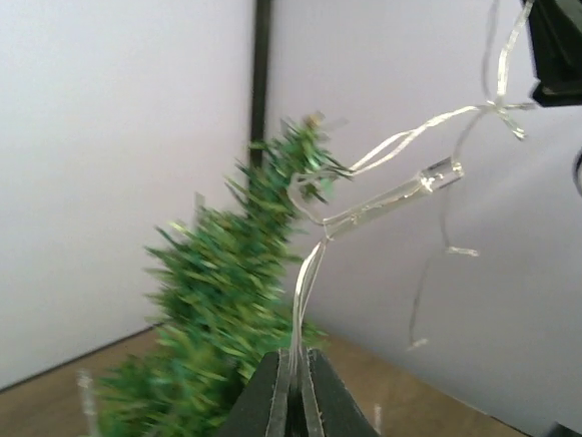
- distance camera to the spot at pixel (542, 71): 0.239 meters
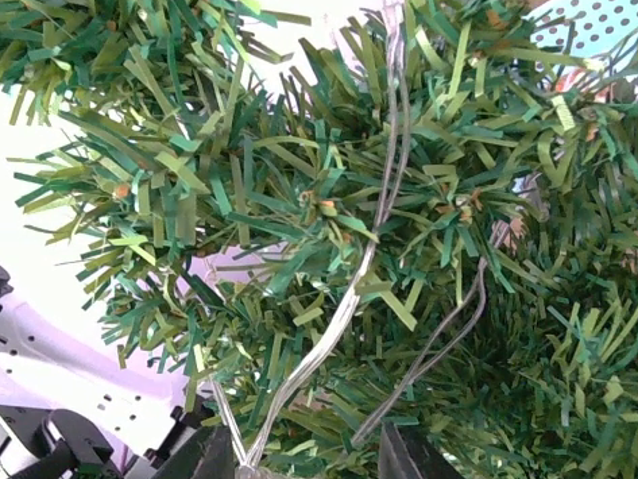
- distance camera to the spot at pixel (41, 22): 0.105 meters
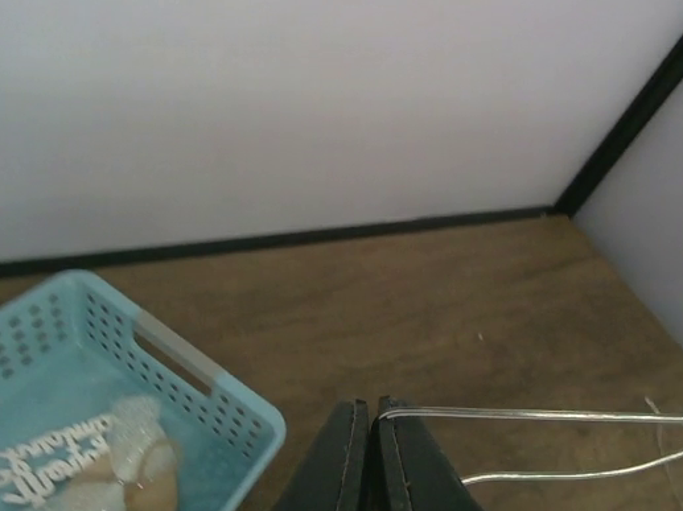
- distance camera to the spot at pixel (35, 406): 0.408 meters
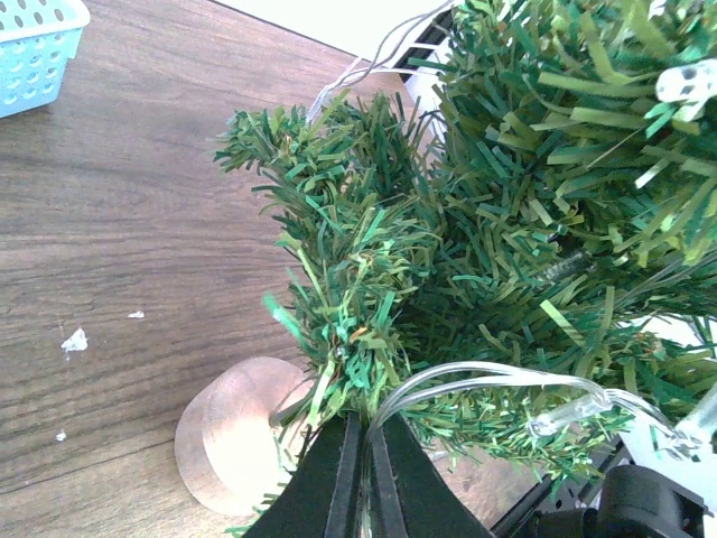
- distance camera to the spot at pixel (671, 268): 0.095 meters
